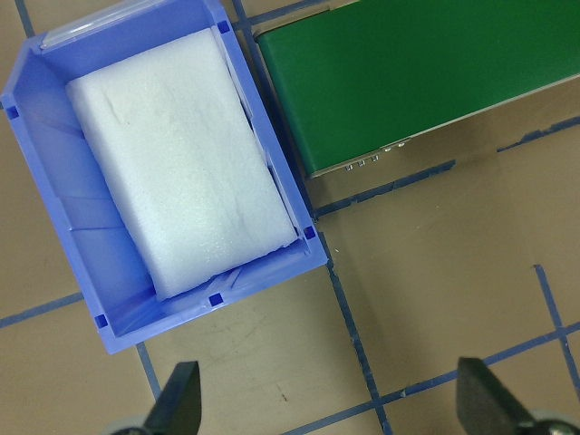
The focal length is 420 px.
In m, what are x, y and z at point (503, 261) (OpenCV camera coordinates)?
(0.252, 0.054, 0.505)

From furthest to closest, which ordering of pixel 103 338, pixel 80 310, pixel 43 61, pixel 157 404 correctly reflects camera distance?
pixel 80 310, pixel 43 61, pixel 103 338, pixel 157 404

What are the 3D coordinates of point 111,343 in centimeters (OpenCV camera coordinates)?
(-15.1, 10.4, 34.4)

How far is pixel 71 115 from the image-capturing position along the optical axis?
43.8 cm

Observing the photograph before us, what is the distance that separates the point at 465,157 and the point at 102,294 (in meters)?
0.42

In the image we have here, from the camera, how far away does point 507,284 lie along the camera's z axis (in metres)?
0.51

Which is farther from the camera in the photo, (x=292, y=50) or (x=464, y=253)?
(x=464, y=253)

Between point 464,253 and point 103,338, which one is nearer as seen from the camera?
point 103,338

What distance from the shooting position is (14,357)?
47.7 centimetres

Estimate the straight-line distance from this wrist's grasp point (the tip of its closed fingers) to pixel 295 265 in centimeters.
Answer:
19.5

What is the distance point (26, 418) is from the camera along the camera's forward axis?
47.8 centimetres

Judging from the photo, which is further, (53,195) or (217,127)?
(217,127)

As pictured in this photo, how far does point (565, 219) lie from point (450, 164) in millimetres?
158

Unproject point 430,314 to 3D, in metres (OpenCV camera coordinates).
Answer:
(0.162, 0.116, 0.501)

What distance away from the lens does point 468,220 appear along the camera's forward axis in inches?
19.78

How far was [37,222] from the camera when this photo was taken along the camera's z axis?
477mm

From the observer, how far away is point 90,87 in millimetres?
450

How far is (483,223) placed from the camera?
503 mm

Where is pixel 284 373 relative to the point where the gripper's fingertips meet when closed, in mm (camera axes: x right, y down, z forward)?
(-24, 126, 332)

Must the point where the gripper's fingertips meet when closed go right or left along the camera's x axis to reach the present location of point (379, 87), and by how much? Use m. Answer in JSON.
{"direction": "right", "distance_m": 0.074}

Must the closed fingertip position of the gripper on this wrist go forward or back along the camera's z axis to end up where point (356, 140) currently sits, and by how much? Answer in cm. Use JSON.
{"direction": "forward", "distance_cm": 26.1}

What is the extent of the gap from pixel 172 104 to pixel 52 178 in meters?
0.15

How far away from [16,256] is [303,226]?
348 millimetres

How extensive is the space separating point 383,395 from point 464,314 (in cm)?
13.7

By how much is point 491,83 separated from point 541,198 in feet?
0.56

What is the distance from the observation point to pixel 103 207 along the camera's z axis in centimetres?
42.3

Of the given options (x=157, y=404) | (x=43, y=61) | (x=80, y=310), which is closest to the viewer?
(x=157, y=404)
